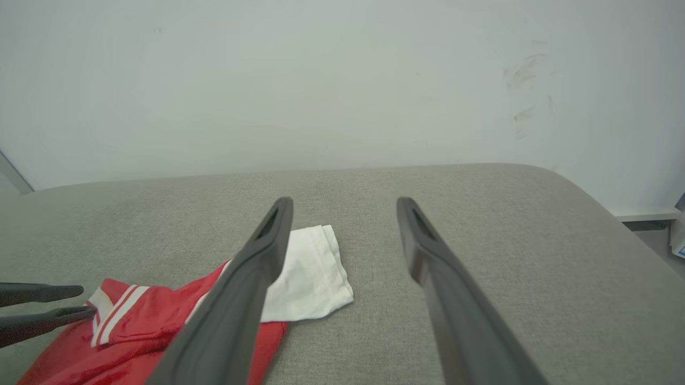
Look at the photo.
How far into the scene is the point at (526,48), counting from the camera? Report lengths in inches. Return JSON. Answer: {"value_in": 19.6}
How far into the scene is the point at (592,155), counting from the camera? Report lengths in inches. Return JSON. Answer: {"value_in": 24.0}
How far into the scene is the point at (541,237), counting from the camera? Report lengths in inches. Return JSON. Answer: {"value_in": 11.7}
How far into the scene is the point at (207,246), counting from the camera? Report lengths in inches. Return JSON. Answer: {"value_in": 12.4}
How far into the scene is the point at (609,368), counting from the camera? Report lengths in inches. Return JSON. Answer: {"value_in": 7.2}
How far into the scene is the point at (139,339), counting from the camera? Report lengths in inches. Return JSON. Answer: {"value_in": 7.4}
